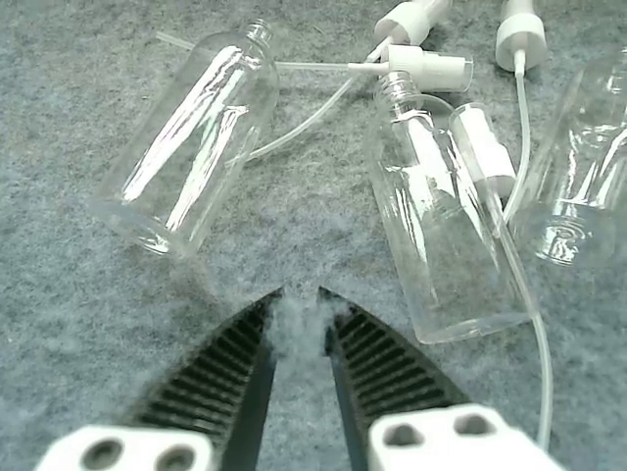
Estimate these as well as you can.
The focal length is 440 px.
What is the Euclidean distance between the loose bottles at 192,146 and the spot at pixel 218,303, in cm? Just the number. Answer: 6.1
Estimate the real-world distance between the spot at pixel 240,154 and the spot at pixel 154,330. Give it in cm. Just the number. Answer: 7.7
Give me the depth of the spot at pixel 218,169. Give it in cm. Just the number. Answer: 17.3
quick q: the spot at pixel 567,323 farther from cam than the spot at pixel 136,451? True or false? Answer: true
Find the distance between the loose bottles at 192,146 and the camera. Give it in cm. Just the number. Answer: 16.3
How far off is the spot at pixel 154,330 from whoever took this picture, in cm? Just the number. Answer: 16.8
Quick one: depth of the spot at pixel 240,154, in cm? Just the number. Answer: 18.2
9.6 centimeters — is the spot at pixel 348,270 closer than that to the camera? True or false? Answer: false
